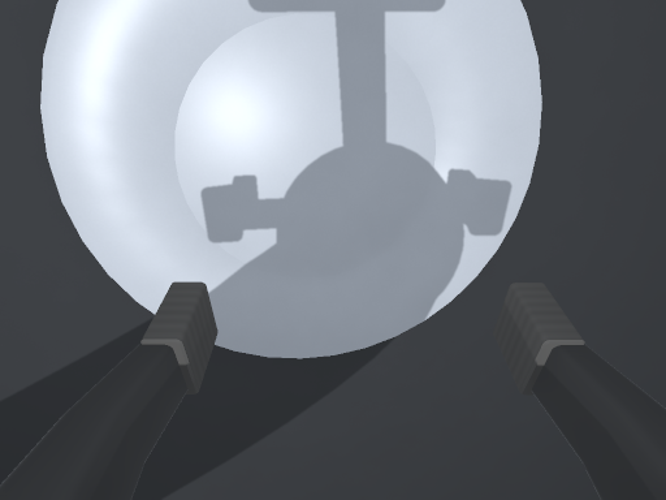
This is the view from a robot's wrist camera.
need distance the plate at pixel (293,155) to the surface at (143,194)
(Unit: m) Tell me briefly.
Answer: Estimated: 0.067 meters.
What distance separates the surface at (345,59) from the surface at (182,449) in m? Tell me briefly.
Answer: roughly 0.252 meters
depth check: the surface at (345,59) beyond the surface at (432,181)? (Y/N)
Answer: N
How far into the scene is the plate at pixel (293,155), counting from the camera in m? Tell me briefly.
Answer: About 0.171 meters from the camera.
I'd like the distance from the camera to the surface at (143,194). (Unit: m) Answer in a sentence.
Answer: It's about 0.164 meters away.
